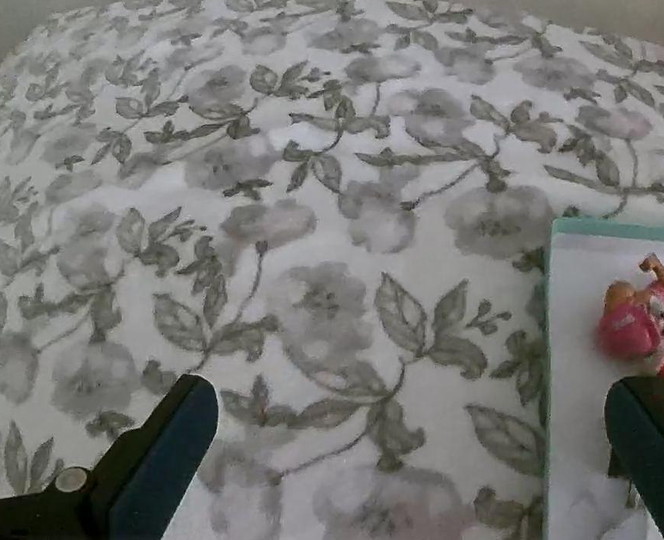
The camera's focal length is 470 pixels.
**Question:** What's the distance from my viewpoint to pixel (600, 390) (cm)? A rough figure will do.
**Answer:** ~23 cm

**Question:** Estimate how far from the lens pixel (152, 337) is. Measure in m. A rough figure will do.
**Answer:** ~0.29 m

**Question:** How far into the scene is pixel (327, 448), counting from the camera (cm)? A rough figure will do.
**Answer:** ~24 cm

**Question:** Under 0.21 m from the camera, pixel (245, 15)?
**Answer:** no

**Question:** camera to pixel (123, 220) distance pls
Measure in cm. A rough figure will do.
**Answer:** ~35 cm

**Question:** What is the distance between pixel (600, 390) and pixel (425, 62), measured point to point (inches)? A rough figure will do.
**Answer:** ~12 in

